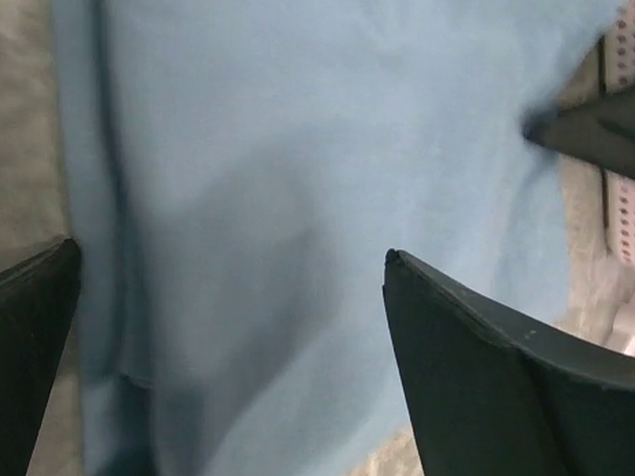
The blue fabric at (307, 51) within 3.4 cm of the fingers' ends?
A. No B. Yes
A
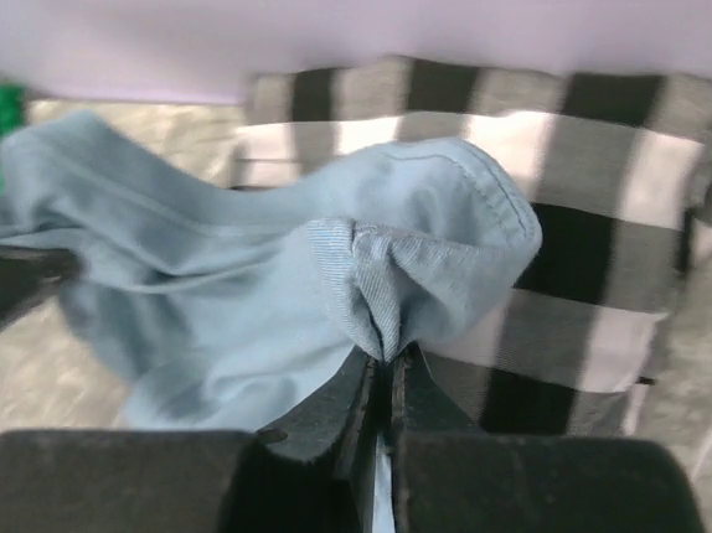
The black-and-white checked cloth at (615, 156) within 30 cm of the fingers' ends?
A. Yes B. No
A
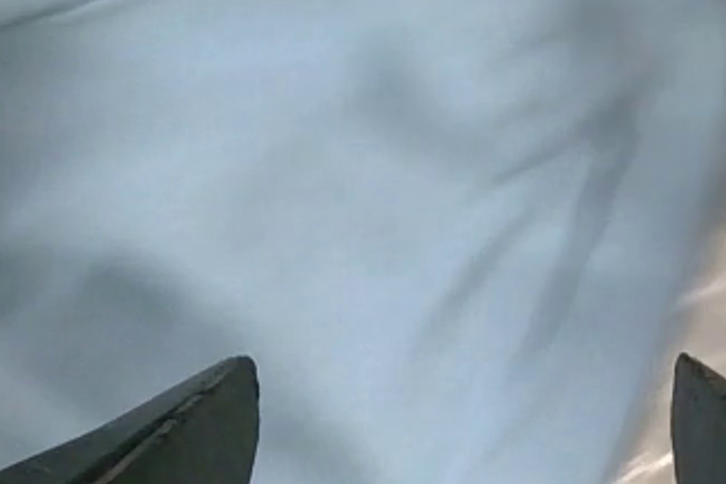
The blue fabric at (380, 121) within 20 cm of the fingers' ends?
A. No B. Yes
B
